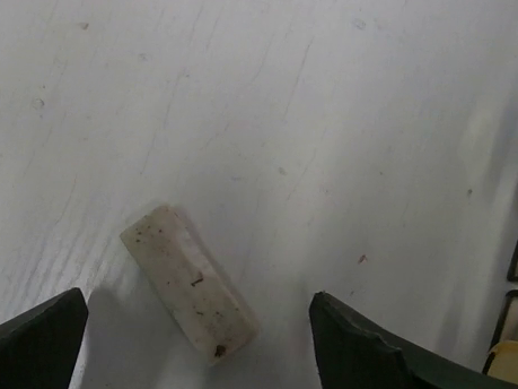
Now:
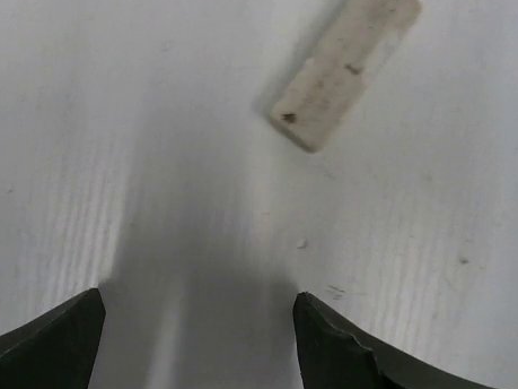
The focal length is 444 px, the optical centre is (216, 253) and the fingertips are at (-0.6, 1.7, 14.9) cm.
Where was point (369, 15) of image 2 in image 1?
[157, 251]
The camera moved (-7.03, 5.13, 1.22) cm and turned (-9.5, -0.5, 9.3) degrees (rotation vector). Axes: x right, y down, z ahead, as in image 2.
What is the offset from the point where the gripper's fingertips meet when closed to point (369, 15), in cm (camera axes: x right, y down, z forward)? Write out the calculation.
In image 1: (157, 251)
Lens distortion: small
Without the rotation = (157, 251) rotated by (9.5, 0.5, -9.3) degrees = (155, 186)
Shift in x = 155 - 369 = -214 px
Pixels from centre = 155 - 216 = -61 px
Depth = (focal length * move right - pixels from centre * move ahead) / shift = (444 * (-7.03) - (-61) * 1.22) / (-214) = (-3121.32 - (-74.42)) / (-214) = -3046.9 / (-214) = 14.2 cm
Right of the camera: about 5.0 cm
Down from the camera: about -7.7 cm
From the fingertips = (right, down, depth) - fingertips = (5.0, -7.7, 14.2) - (-0.6, 1.7, 14.9) = (5.6, -9.4, -0.7) cm
If I closed now, would that point be between the fingertips? no
